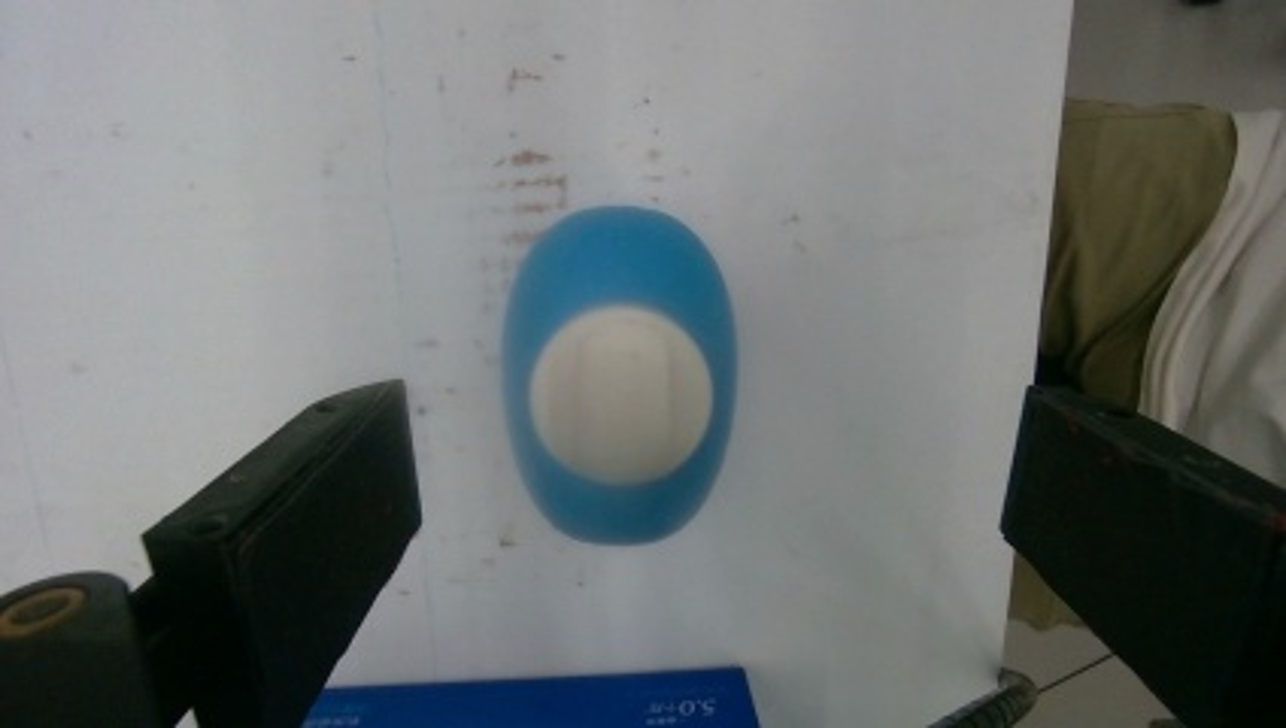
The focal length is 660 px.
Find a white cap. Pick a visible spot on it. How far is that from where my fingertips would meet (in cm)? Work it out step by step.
Where the fingertips would meet: pixel (699, 409), depth ≈ 11.4 cm
White cap: pixel (617, 395), depth ≈ 10.6 cm
Ahead = object depth - fingertip depth = 10.6 - 11.4 = -0.8 cm
Right of the fingertips ≈ -1.4 cm
Down from the fingertips ≈ -0.3 cm
Straight-line distance = √(ahead² + right² + down²) = √((-0.8)² + (-1.4)² + (-0.3)²) = 1.6 cm
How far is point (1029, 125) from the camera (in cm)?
29.1
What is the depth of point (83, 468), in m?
0.299
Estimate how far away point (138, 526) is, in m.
0.306
